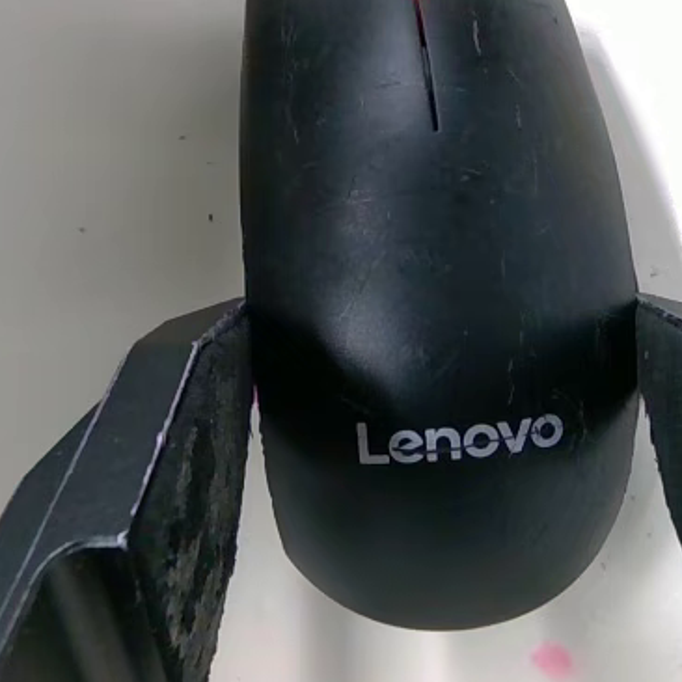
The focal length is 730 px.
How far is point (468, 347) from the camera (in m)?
0.086
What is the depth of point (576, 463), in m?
0.088
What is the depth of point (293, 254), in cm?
9.5
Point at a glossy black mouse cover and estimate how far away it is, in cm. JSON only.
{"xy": [438, 256], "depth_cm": 9.0}
